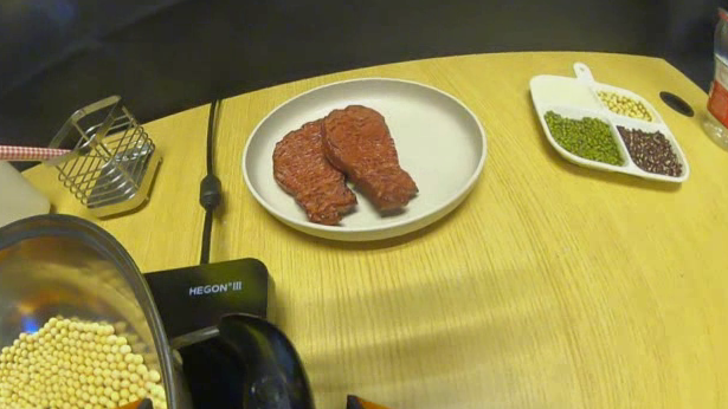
<question>Of the pot at pixel (47, 371) and the point at (493, 58), which sits deeper in the scene? Reply in plain English.</question>
<answer>Measured from the camera, the farther of the pot at pixel (47, 371) and the point at (493, 58) is the point at (493, 58).</answer>
<question>What's the camera-distance offset of the point at (374, 119) beyond the point at (349, 361)? Reply in plain English.</question>
<answer>The point at (374, 119) sits deeper in the scene than the point at (349, 361), by 13.3 cm.</answer>
<question>need distance the point at (374, 119) to the pot at pixel (47, 371)
Reply in plain English.</question>
<answer>From the point at (374, 119) to the pot at pixel (47, 371) it is 34.2 cm.</answer>
<question>Compare the point at (308, 170) with the point at (21, 335): which one is closer to the camera? Reply in plain English.</question>
<answer>Checking the point at (308, 170) against the point at (21, 335), the one with less depth is the point at (21, 335).</answer>
<question>The point at (247, 103) and the point at (184, 306): which is further from the camera? Reply in plain English.</question>
<answer>Ranking the point at (247, 103) and the point at (184, 306) by depth, the farther comes out as the point at (247, 103).</answer>
<question>Tell me how far it is between the point at (184, 306) and the point at (247, 103). Reply in plain English.</question>
<answer>The 3D distance between the point at (184, 306) and the point at (247, 103) comes to 34.2 cm.</answer>
<question>How far is the point at (493, 58) to the point at (21, 335)? Reply in plain English.</question>
<answer>The Euclidean distance from the point at (493, 58) to the point at (21, 335) measures 60.6 cm.</answer>
